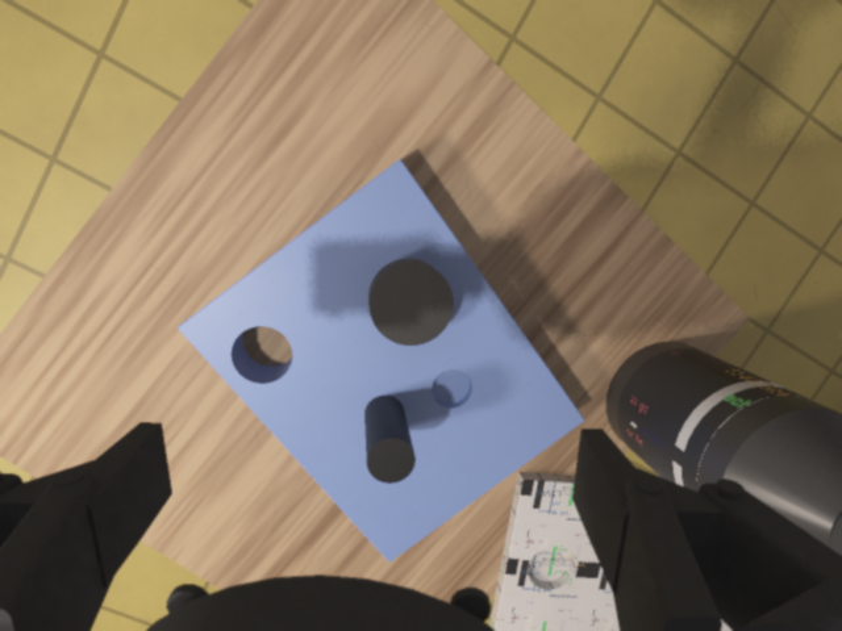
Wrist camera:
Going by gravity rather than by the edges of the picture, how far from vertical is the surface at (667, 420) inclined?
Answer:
0 deg
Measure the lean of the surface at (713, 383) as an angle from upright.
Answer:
0 deg
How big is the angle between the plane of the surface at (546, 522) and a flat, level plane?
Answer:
0 deg
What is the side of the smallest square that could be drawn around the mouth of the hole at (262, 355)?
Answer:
1 inch
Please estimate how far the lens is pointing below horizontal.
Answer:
76 deg
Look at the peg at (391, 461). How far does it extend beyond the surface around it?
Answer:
2 inches
